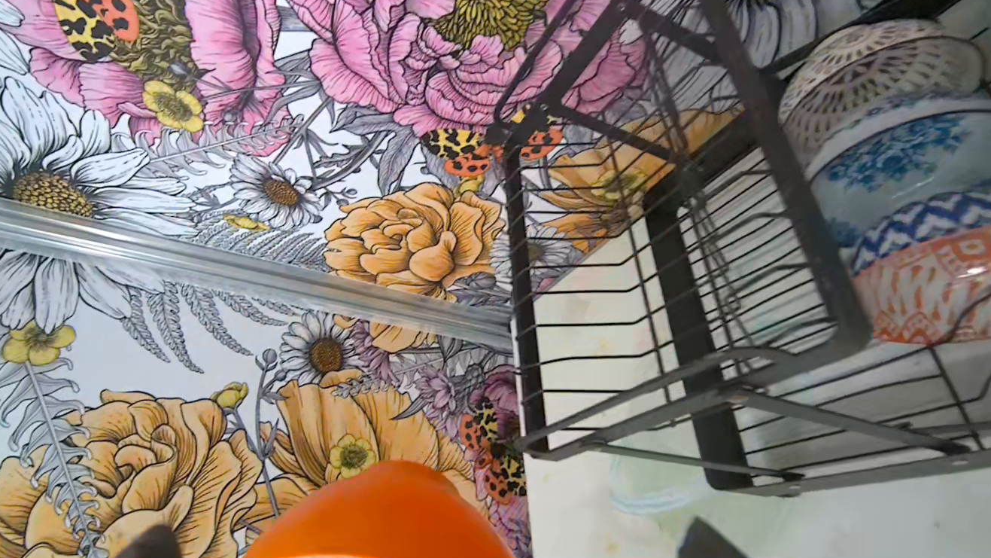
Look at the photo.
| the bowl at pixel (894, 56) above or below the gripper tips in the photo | above |
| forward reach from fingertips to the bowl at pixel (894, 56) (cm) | 27 |
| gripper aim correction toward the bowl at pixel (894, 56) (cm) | right 30, then up 5 |
